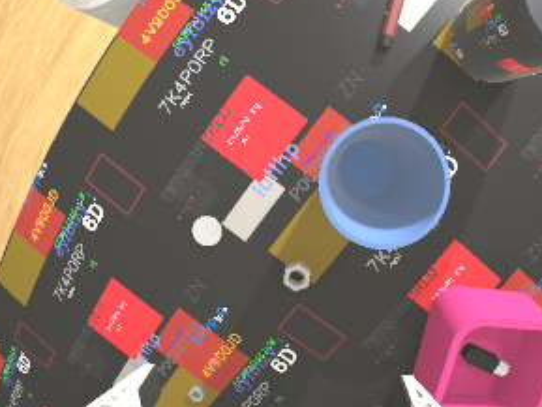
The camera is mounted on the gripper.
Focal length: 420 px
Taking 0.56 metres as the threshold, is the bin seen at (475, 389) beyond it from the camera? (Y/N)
N
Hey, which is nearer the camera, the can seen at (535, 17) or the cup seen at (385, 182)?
the can
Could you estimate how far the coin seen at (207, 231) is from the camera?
about 0.326 metres
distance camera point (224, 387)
about 0.352 metres
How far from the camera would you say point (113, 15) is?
about 0.323 metres
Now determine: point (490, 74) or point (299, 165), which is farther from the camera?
point (299, 165)
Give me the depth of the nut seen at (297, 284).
about 0.320 metres
